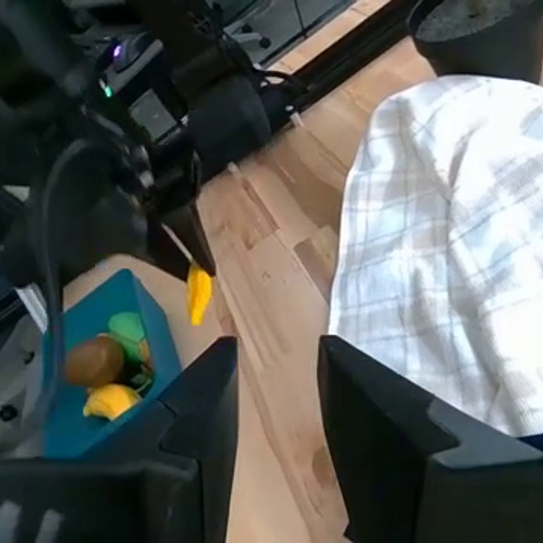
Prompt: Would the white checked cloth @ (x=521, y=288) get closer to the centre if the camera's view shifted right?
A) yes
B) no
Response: A) yes

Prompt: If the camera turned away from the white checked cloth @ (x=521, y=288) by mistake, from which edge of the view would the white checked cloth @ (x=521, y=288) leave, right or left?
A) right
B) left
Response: A) right

